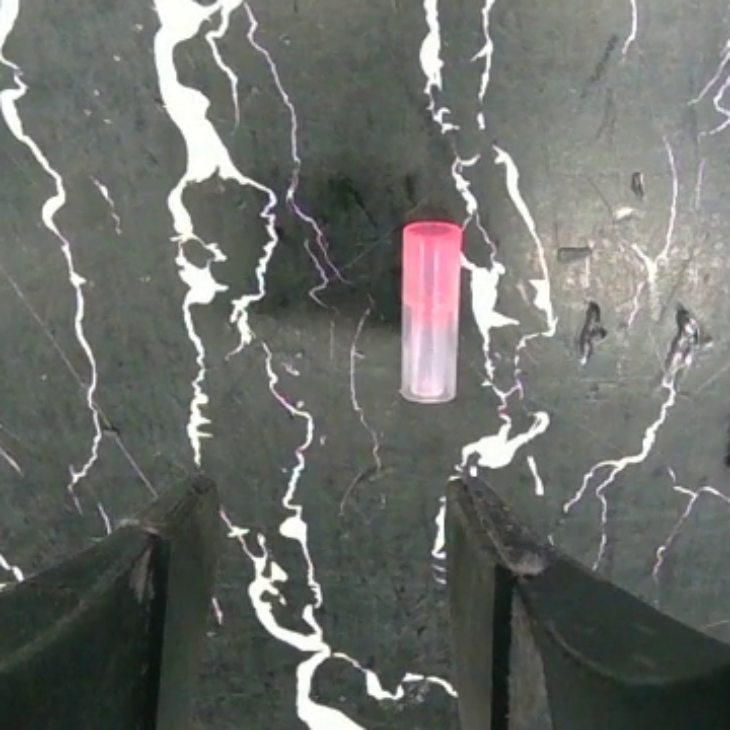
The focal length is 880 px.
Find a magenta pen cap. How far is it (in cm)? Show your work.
Pixel: (426, 238)
Endpoints: (426, 402), (433, 222)
Apparent span = √((433 − 426)² + (402 − 222)²) = 180 px
Physical span ≈ 4.0 cm
Depth = focal length × physical span / apparent span = 880 × 4.0 / 180 = 19.6 cm
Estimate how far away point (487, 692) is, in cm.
9.9
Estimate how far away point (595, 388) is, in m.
0.21
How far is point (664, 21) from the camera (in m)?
0.17
